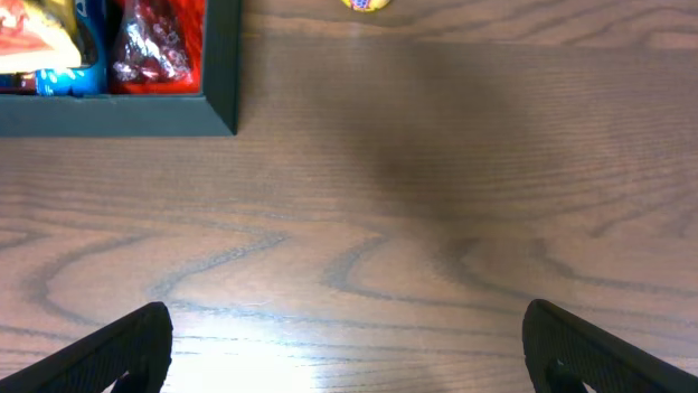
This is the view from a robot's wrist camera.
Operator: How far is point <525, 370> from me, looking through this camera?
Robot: Around 291 mm.
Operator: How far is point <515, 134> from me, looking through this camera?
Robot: Around 324 mm.
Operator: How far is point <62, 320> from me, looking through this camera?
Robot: Around 276 mm.
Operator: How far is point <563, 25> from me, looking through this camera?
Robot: Around 346 mm.
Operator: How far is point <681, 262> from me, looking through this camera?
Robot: Around 313 mm.
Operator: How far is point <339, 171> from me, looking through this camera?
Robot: Around 309 mm.
